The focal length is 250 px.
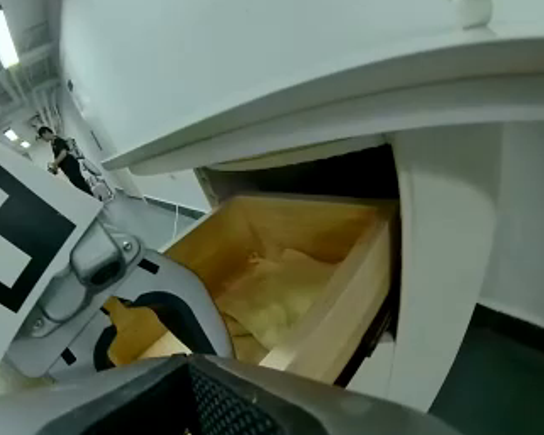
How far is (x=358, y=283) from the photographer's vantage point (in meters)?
0.190

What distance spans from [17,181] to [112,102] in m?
2.417

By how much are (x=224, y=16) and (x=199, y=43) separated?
0.657ft

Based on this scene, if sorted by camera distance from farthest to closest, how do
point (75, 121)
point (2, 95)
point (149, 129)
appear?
1. point (75, 121)
2. point (2, 95)
3. point (149, 129)

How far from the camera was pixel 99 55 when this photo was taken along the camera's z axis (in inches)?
59.69

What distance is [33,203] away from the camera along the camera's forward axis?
3.26 inches

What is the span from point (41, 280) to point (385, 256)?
0.250 metres

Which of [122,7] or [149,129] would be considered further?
[149,129]

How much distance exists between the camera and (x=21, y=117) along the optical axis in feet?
9.386

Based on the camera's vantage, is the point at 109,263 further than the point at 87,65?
No

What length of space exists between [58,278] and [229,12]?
3.090 feet

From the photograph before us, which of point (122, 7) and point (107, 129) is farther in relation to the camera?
point (107, 129)

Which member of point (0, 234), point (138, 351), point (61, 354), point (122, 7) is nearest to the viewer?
point (0, 234)

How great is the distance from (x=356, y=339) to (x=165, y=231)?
7.295 feet

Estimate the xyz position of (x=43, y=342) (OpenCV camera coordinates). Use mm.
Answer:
(-118, 69, 91)

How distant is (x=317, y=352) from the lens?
0.162 meters

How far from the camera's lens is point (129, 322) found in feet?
0.889

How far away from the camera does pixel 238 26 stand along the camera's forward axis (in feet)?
2.438

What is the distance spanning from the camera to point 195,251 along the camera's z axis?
0.323m

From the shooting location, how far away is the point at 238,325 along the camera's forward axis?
283mm

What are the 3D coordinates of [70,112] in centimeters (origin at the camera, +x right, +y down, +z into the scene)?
(-336.5, -195.7, 336.9)

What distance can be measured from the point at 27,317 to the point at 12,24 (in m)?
3.569

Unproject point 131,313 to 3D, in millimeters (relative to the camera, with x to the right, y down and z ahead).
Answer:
(-170, 123, 271)
